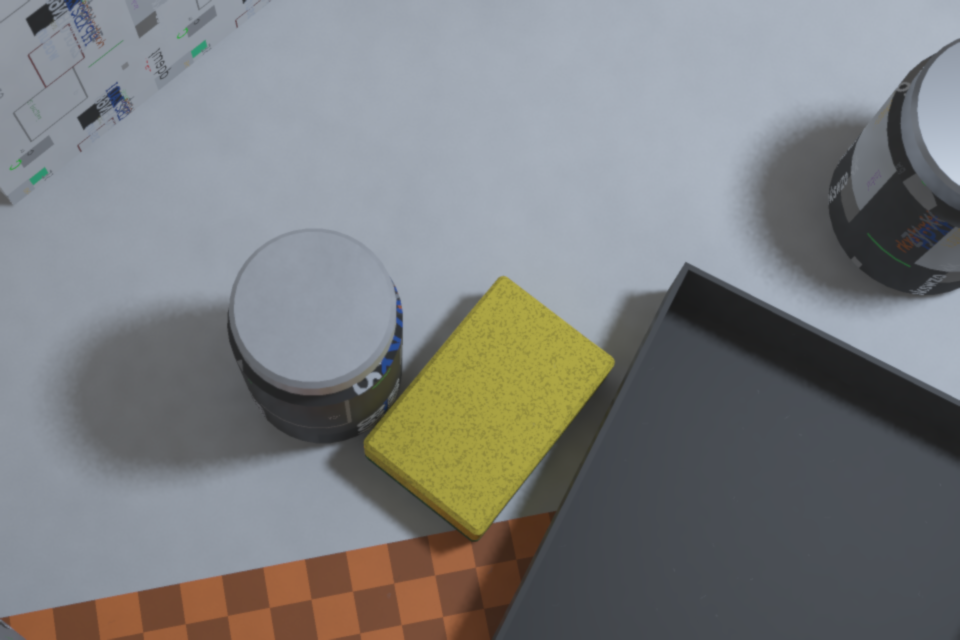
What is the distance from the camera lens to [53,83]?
1.885ft

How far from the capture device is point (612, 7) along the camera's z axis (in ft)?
2.20

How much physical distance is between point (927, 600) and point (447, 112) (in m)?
0.29

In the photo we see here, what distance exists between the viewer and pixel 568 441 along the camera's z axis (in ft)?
2.02

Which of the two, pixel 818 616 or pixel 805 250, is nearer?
pixel 818 616

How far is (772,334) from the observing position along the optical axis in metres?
0.62

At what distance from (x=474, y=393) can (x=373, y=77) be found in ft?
0.52

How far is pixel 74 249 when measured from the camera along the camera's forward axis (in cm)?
62.6

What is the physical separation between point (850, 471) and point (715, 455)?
5.7 cm

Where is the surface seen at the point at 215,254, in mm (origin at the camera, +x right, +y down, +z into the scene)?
(-113, -28, 629)

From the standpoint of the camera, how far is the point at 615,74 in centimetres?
66.2

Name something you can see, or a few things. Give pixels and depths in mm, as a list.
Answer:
- jar [317, 334]: 521 mm

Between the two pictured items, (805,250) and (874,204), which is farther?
(805,250)

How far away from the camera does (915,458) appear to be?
2.031 ft

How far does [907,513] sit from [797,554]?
5.0 centimetres

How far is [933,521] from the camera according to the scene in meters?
0.61

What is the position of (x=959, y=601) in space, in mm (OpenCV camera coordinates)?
(196, 115, 604)

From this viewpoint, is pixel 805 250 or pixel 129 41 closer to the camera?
pixel 129 41
